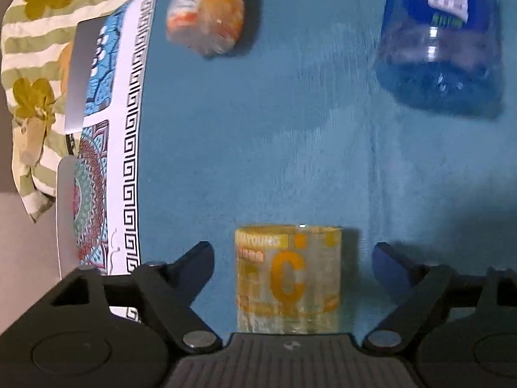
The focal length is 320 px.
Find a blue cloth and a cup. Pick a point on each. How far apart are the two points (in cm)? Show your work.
Blue cloth: at (285, 131), depth ≈ 21.4 cm
Cup: at (287, 266), depth ≈ 14.4 cm
Difference in the image plane ≈ 7.3 cm
Depth difference = 21.4 - 14.4 = 7.0 cm
Distance = √(difference in the image plane² + depth difference²) = √(7.3² + 7.0²) = 10.1 cm
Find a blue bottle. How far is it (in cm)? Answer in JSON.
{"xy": [437, 58], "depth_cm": 11.7}
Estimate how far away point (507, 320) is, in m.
0.053
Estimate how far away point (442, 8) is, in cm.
11.3
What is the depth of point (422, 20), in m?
0.118
